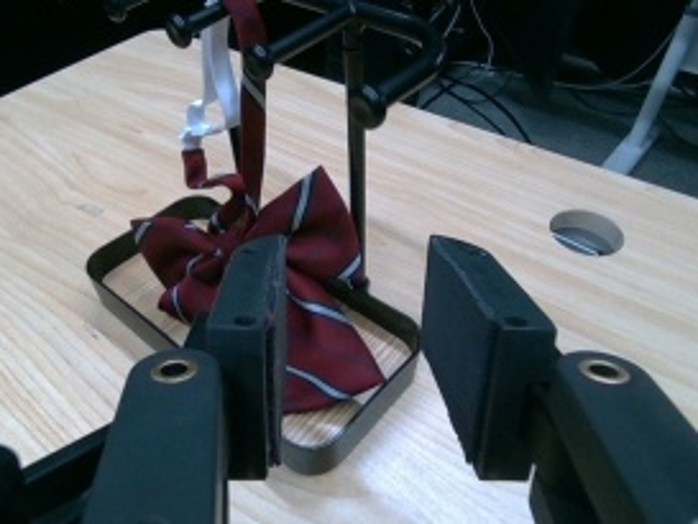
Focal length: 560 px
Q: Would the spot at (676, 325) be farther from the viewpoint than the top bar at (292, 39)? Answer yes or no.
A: yes
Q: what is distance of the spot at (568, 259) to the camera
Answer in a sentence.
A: The spot at (568, 259) has a depth from the camera of 38.4 cm.
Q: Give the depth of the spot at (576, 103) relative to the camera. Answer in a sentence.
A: Seen from the camera, the spot at (576, 103) lies at a depth of 176.9 cm.
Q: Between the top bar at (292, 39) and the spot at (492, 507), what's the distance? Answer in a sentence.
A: The real-world distance between the top bar at (292, 39) and the spot at (492, 507) is approximately 22.3 cm.
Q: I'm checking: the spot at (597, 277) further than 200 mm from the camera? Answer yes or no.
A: yes
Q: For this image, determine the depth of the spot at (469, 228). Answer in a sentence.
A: The spot at (469, 228) sits 40.5 cm from the camera.
